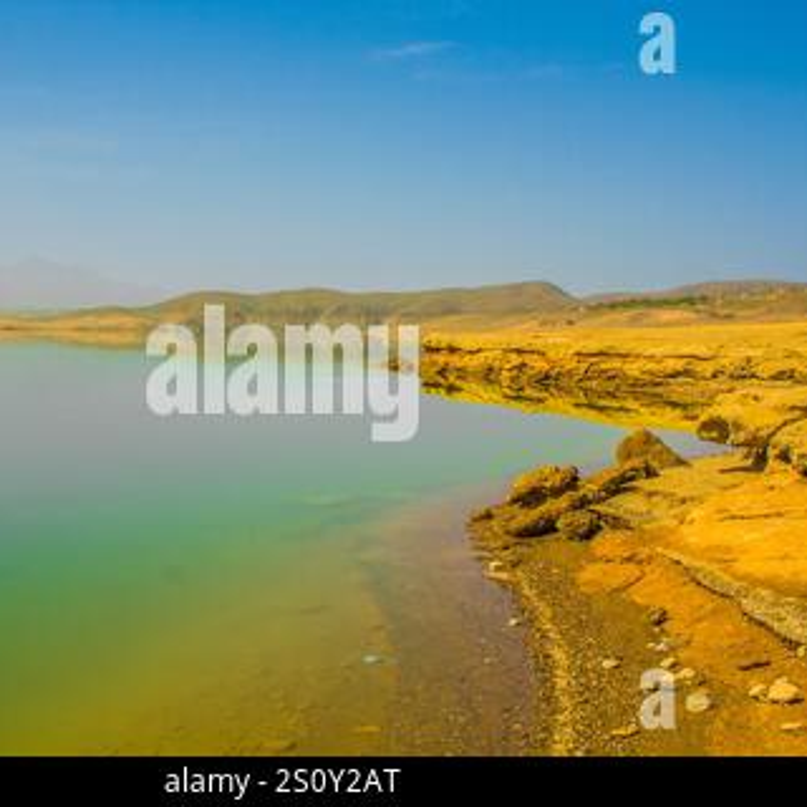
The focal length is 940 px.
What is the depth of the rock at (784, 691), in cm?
934.4
